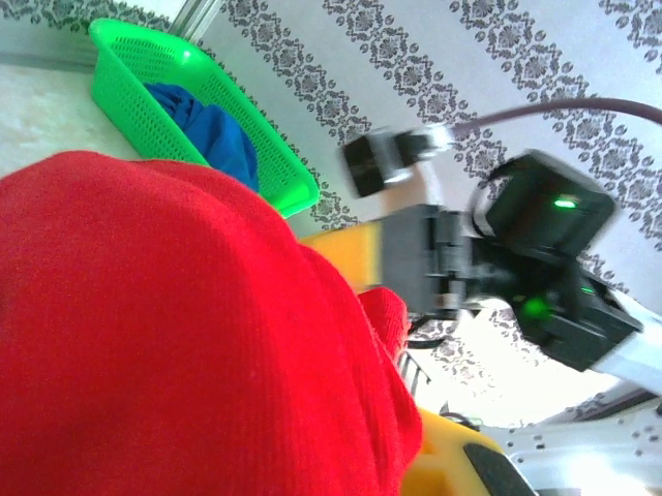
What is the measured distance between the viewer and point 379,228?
20.8cm

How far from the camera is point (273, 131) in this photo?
740 millimetres

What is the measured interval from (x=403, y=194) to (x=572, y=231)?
116 millimetres

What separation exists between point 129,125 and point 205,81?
23.0cm

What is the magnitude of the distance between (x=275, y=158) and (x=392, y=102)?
228mm

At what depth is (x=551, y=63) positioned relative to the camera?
58.3cm

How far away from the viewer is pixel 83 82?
1.983ft

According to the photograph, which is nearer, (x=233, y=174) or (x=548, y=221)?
(x=548, y=221)

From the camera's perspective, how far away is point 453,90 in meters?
0.640

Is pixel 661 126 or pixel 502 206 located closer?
pixel 502 206

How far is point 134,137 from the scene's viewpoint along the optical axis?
1.892 feet

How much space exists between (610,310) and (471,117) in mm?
429

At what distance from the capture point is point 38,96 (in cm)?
52.3

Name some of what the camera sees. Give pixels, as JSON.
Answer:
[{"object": "basket", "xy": [124, 62]}, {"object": "t-shirt", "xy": [155, 331]}]

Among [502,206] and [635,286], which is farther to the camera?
[635,286]

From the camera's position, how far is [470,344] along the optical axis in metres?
0.753

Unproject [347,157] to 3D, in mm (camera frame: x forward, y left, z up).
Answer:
(293, -16, 68)

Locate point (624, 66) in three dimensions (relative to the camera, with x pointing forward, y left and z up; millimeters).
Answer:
(555, -414, 255)
